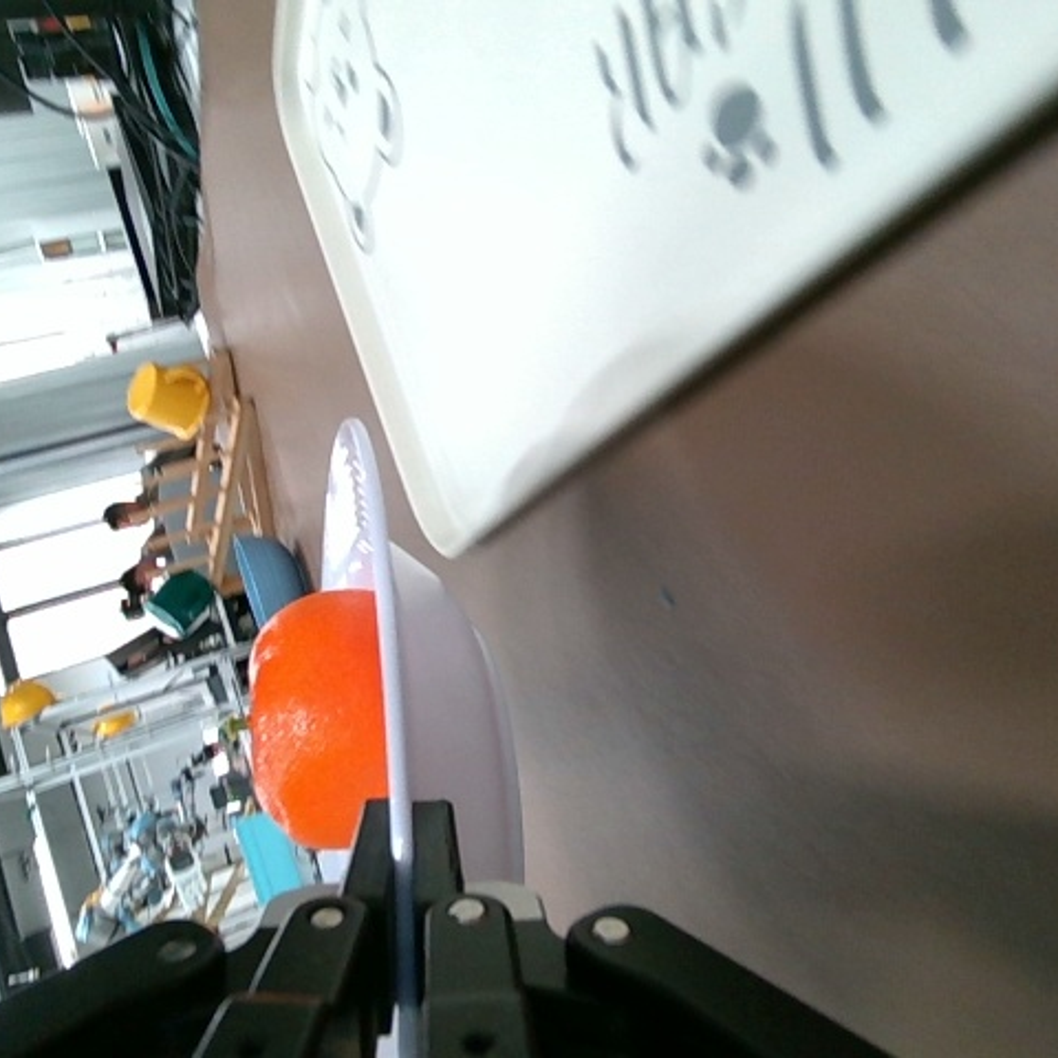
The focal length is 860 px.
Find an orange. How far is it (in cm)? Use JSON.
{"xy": [316, 666], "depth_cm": 20.5}
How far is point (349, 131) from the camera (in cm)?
38.7
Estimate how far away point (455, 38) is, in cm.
27.3
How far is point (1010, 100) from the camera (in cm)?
12.2
